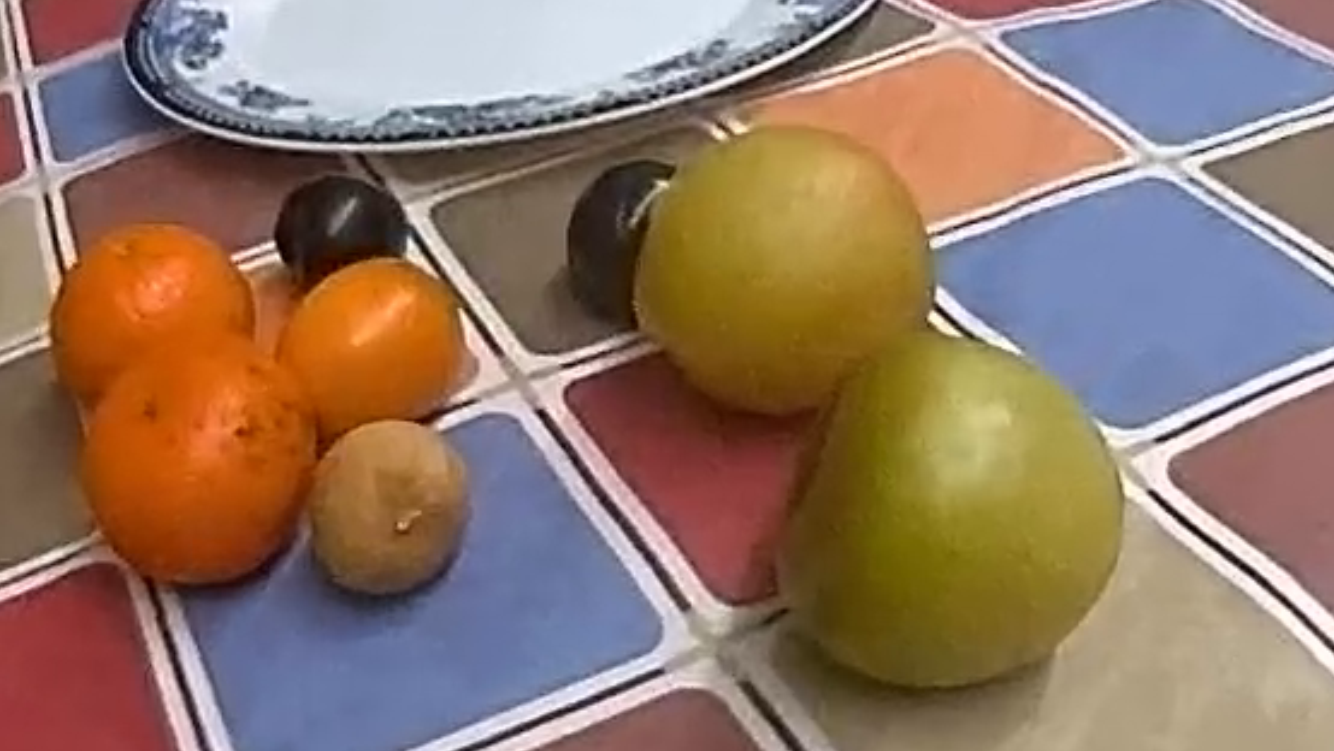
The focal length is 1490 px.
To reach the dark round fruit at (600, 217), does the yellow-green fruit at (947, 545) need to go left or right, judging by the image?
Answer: Left.
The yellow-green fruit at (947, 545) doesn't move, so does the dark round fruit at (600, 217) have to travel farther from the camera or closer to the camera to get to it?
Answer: Closer.
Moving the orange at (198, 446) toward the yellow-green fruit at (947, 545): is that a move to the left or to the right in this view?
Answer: Right.
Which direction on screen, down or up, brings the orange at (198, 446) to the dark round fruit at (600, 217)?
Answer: Up.
